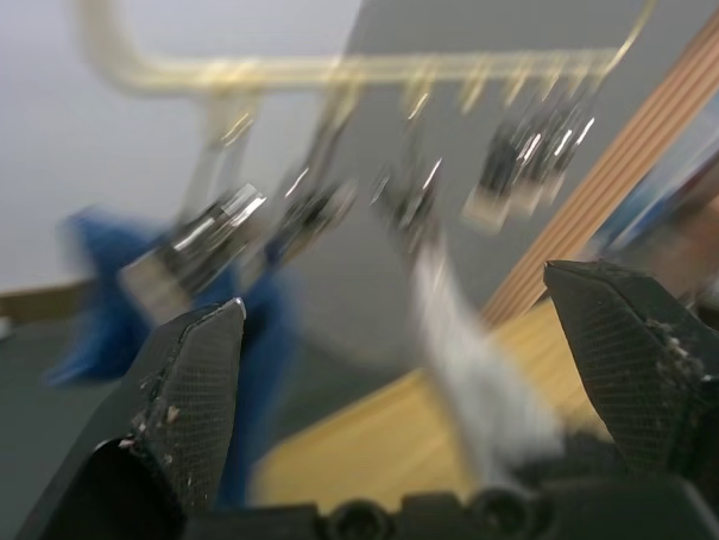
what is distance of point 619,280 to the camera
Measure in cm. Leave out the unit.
8.4

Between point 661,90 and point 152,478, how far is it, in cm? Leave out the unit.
50.7

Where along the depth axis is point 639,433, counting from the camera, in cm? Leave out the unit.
7.3

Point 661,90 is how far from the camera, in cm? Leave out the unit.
42.5

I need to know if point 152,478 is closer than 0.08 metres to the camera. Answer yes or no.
yes

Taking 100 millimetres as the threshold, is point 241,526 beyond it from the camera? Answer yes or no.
no

